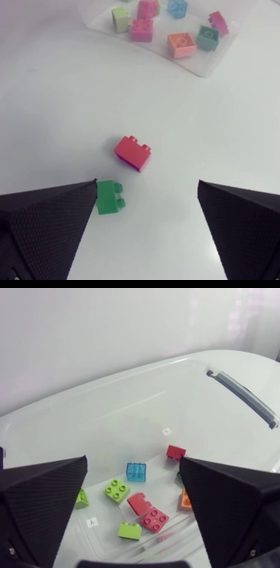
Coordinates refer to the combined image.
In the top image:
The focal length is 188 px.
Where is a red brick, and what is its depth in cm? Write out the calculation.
Location: (132, 151)
Opposite edges: (119, 142), (147, 161)
Size in the image = sqrt((147 - 119)^2 + (161 - 142)^2) = 34 px
Real size: about 3.3 cm
Depth = focal length * real size / size in the image = 188 * 3.3 / 34 = 18.2 cm
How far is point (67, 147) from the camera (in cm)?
21.0
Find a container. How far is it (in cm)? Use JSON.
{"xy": [197, 58], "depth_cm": 25.1}
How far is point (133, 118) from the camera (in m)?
0.222
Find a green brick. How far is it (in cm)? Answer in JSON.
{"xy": [110, 198], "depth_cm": 16.5}
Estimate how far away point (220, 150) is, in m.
0.212
